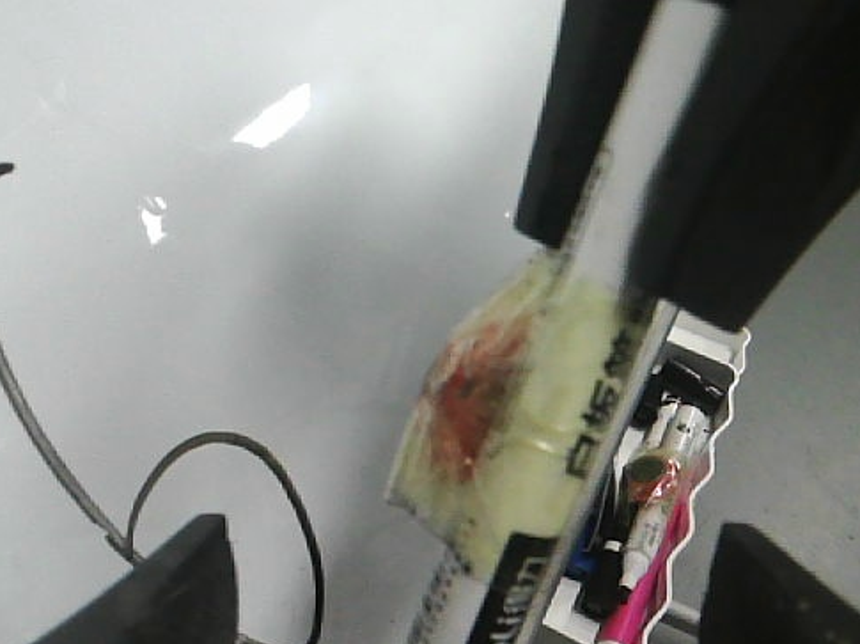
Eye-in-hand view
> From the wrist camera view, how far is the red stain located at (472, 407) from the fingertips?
24mm.
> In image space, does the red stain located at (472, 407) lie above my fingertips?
Yes.
